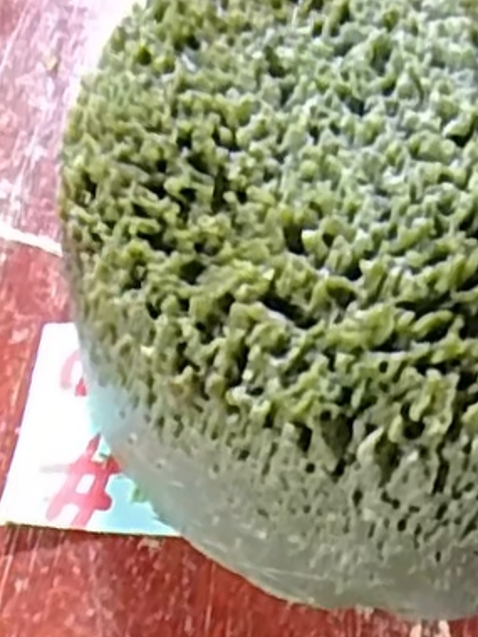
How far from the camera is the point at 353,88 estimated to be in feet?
0.44

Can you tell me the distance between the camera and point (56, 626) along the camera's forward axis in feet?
0.47

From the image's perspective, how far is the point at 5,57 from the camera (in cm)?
20.9

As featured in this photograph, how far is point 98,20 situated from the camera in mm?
212

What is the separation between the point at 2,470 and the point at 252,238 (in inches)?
2.49

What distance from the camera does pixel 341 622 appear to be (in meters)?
0.14

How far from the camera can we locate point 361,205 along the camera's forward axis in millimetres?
122

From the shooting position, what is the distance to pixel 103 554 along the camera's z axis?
0.488 feet

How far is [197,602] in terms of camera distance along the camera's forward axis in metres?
0.14

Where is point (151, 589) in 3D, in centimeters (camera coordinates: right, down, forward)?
(-1.3, 4.0, 14.5)

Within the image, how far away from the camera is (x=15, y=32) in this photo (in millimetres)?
213

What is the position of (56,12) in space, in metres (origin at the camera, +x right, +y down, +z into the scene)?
(-0.039, -0.066, 0.215)

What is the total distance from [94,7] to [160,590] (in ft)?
0.43

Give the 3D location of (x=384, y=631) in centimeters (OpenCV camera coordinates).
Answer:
(2.1, 4.5, 13.8)
